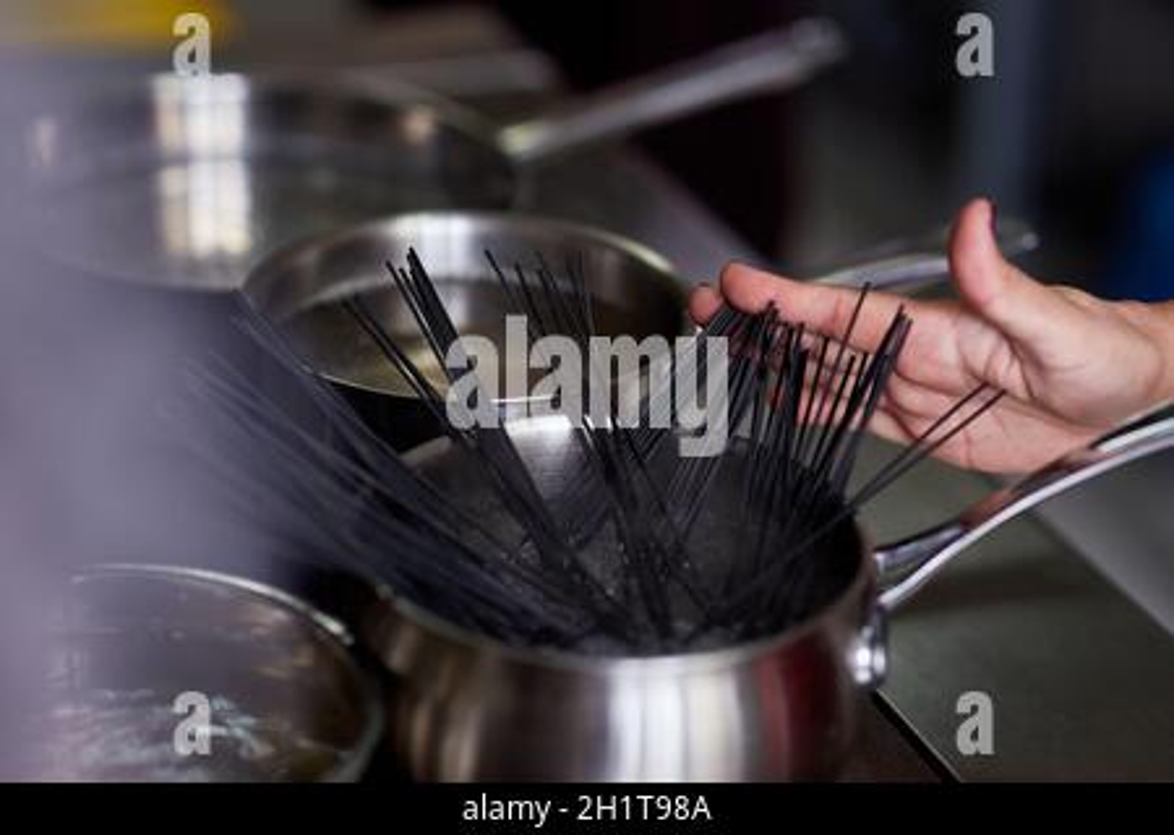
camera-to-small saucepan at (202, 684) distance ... 98.5cm.
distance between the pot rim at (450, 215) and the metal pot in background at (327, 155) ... 28.1cm.
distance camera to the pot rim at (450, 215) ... 120.6cm.
